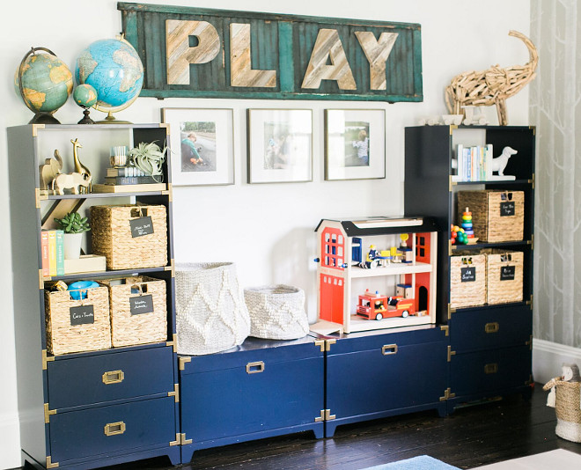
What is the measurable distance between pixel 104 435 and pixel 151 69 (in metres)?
1.68

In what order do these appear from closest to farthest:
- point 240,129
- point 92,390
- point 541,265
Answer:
point 92,390, point 240,129, point 541,265

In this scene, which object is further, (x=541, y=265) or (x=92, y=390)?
(x=541, y=265)

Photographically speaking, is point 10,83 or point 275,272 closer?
point 10,83

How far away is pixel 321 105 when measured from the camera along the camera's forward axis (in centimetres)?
416

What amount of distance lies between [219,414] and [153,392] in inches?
13.5

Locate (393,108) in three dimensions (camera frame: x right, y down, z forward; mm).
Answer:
(569, -700, 4352)

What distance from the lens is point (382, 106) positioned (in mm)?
4320

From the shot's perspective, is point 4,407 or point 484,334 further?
point 484,334

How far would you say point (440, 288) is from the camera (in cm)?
422

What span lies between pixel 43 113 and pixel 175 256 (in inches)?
36.8

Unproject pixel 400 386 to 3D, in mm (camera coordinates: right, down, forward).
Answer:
(564, 781, 4039)

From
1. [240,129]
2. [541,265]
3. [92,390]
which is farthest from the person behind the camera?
[541,265]

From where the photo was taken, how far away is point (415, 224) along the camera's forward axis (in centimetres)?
412

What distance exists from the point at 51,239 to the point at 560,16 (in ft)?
10.2

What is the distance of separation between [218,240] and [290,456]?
1105mm

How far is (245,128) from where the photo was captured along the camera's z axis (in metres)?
3.97

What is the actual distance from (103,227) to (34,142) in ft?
1.57

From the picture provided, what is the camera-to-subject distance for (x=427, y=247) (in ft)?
13.9

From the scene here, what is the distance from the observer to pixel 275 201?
407 cm

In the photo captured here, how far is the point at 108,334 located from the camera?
3.33 meters

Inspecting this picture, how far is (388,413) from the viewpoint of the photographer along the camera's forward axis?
4.02 meters

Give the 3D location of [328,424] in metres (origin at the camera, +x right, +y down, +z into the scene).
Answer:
(0.19, 0.93, 3.85)
